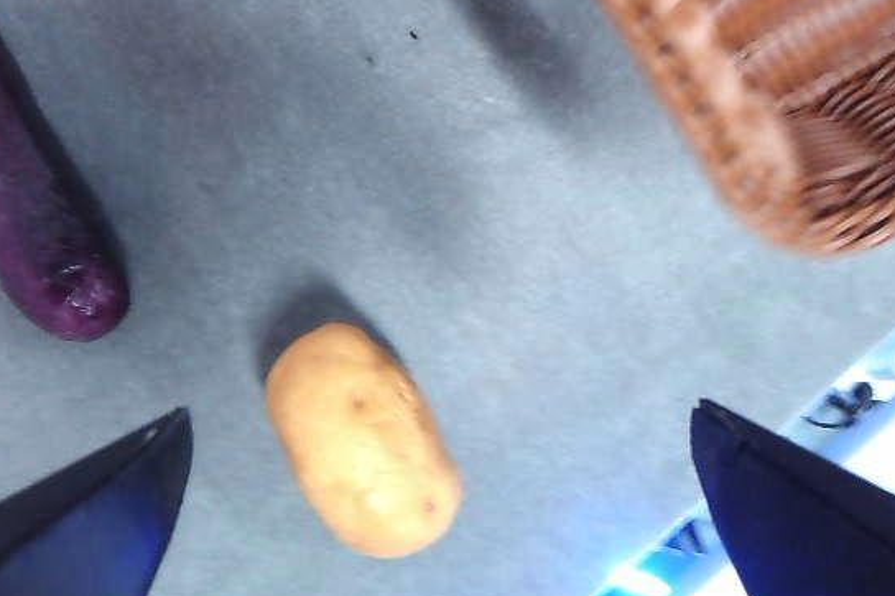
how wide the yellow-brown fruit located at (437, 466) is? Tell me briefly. I can't find the yellow-brown fruit in this picture.
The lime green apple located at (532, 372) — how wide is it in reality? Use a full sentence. I can't answer that: there isn't a lime green apple in the photo.
